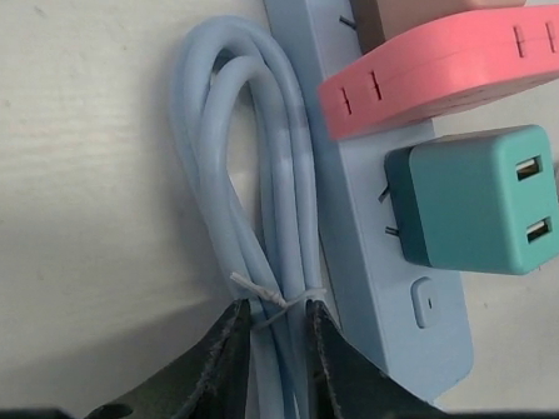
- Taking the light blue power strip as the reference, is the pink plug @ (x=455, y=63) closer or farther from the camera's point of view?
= closer
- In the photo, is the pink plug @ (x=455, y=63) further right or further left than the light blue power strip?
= right
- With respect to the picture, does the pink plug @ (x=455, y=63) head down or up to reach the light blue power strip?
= down
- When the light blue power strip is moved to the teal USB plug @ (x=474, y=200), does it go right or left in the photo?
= right
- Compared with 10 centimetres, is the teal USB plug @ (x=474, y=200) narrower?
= yes
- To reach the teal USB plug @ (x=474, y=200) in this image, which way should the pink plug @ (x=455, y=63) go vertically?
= down
